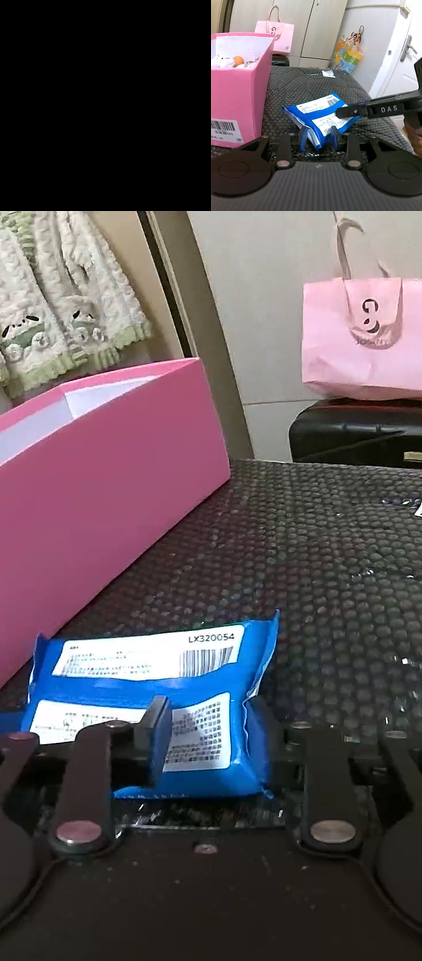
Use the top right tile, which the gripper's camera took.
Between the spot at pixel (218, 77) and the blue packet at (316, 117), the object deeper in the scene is the blue packet at (316, 117).
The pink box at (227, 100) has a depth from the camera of 3.3 inches.
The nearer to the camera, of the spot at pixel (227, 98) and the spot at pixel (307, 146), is the spot at pixel (227, 98).
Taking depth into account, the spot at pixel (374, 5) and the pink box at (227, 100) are 42.5 inches apart.
